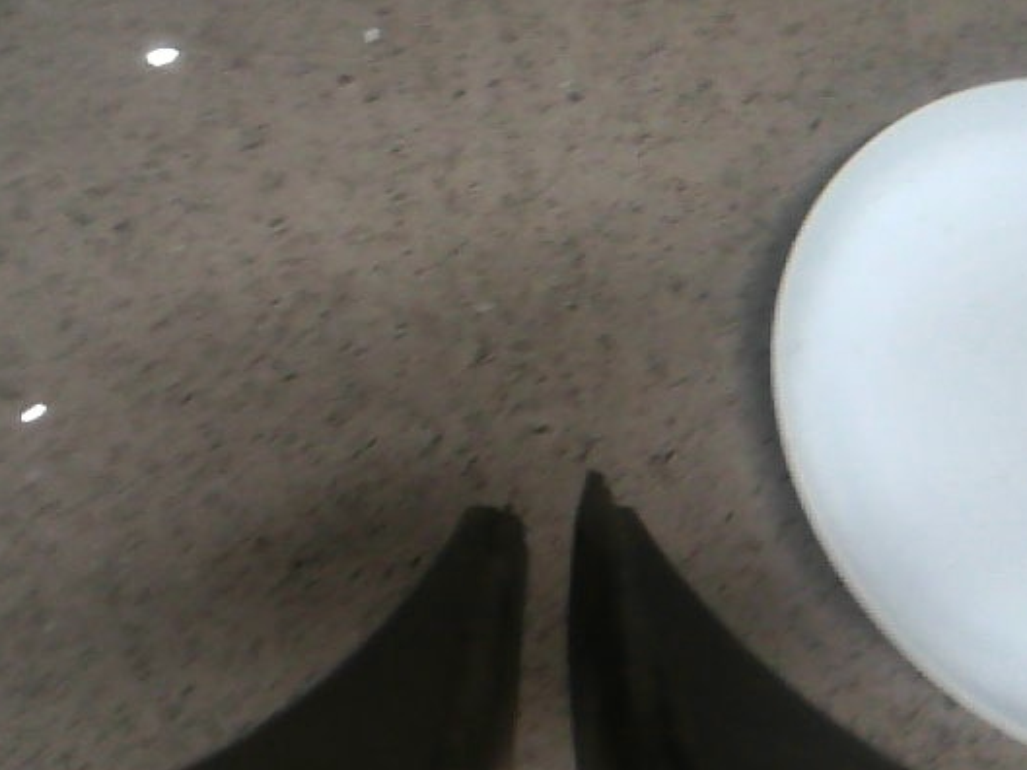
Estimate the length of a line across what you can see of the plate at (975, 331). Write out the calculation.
Real span ≈ 15.8 cm
Edge pixels: (974, 88), (974, 710)
Span in pixels = 710 − 88 = 622 px
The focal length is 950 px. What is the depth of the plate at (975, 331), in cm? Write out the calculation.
Depth = focal length × real span ÷ span in pixels = 950 × 15.8 ÷ 622 = 24.1 cm
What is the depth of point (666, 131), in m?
0.270
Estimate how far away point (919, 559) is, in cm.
24.1
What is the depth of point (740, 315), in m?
0.257
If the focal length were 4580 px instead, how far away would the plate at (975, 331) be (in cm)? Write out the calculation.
Depth = focal length × real span ÷ span in pixels = 4580 × 15.8 ÷ 622 = 116.3 cm
